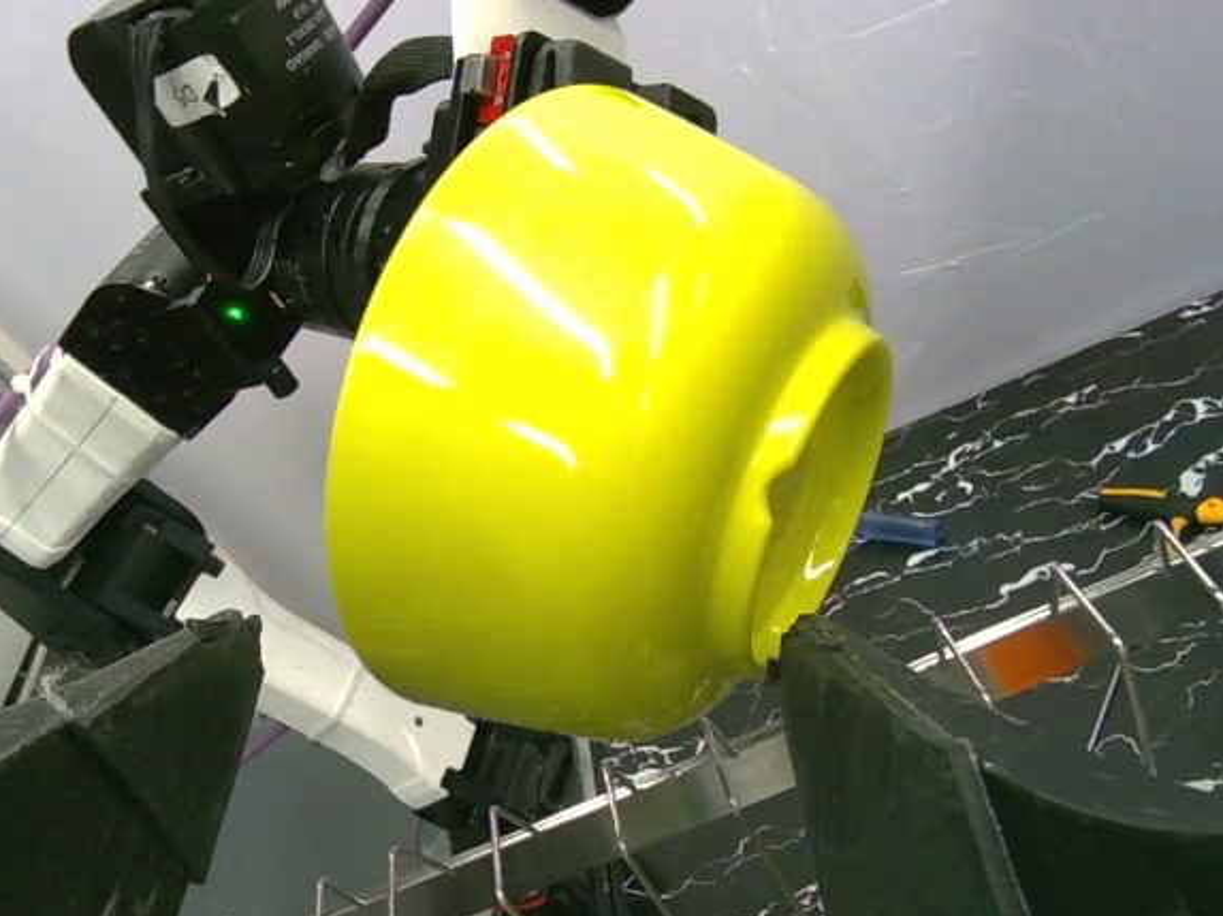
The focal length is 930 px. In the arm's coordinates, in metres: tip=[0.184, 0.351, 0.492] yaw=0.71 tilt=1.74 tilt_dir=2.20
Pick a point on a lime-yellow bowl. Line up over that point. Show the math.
Lime-yellow bowl: pixel (617, 393)
Where the gripper would land: (512, 631)
Gap right in the image ~ 0.034 m
Gap up in the image ~ -0.007 m (measured parallel to the ground, though from here the point appears above the landing spot)
Image right, in the arm's axes = (cos(yaw), sin(yaw)) = (cos(0.71), sin(0.71)) = (0.758, 0.652)
Image up, in the arm's axes = (-sin(yaw), cos(yaw)) = (-0.652, 0.758)
Move = gap right * image right + gap up * image up = 0.034 * (0.758, 0.652) + (-0.007) * (-0.652, 0.758) = (0.030, 0.017) m
Goal = tip + move = (0.184, 0.351) + (0.030, 0.017) = (0.214, 0.368) m
Length of the move = sqrt(0.030**2 + 0.017**2) = 0.034 m
Lined up already (within 0.02 m)? 0.034 >= 0.02, so no
